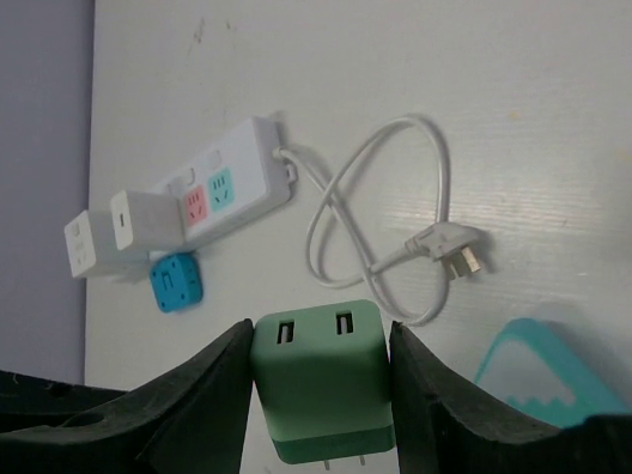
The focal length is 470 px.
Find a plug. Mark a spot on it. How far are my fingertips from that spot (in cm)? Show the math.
Where the fingertips would meet: pixel (322, 336), depth ~ 14.9 cm
Plug: pixel (146, 219), depth ~ 44.7 cm
Forward = object depth - fingertip depth = 44.7 - 14.9 = 29.8 cm
Right of the fingertips ~ -17.8 cm
Down from the fingertips ~ -7.4 cm
Straight-line distance = sqrt(forward**2 + right**2 + down**2) = sqrt(29.8**2 + (-17.8)**2 + (-7.4)**2) = 35.5 cm
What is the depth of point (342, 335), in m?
0.14
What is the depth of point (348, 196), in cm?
38.5
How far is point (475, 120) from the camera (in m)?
0.32
